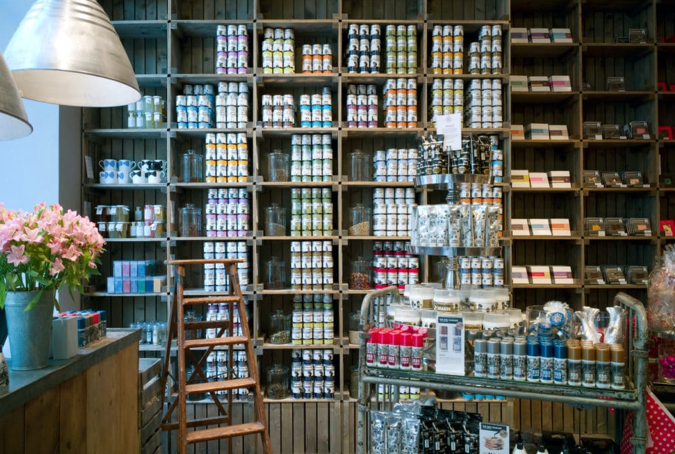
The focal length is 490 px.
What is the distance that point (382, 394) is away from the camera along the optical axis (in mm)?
2467

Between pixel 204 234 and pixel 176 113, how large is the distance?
3.49 feet

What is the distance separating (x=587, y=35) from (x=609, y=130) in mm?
961

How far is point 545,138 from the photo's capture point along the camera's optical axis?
424cm

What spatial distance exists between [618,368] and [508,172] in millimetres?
2530

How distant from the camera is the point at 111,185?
4064mm

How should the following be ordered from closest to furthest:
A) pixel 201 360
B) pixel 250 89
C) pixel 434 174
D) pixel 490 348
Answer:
pixel 490 348 → pixel 434 174 → pixel 201 360 → pixel 250 89

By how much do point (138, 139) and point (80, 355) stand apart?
2.81m

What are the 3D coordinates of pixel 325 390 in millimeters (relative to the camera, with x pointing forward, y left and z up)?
(3969, 99, -1319)

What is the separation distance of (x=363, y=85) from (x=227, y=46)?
1179 millimetres

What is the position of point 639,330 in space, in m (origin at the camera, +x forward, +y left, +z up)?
(1.72, -1.05, -0.36)

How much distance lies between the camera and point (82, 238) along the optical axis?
1.87 meters

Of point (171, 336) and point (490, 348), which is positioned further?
point (171, 336)

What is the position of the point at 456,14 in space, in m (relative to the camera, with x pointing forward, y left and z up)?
(4.46, -1.08, 1.92)

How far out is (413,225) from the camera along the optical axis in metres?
2.25

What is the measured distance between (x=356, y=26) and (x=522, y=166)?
1952 millimetres

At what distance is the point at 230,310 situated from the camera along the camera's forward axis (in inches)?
142

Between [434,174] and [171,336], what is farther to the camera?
[171,336]

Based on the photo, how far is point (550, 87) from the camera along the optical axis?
429 cm

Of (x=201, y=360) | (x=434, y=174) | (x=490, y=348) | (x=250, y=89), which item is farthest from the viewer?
(x=250, y=89)

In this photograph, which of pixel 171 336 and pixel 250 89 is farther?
pixel 250 89

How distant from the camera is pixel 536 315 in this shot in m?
2.10

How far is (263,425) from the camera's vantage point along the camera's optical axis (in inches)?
123
